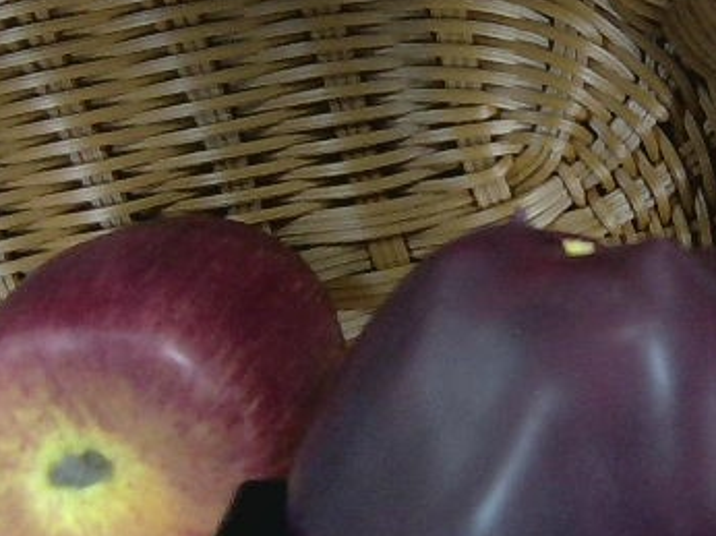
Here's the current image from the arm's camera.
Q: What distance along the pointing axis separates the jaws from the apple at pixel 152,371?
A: 0.8 centimeters.
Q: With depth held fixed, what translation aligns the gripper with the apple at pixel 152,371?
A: Left 6.8 centimeters, up 2.0 centimeters.
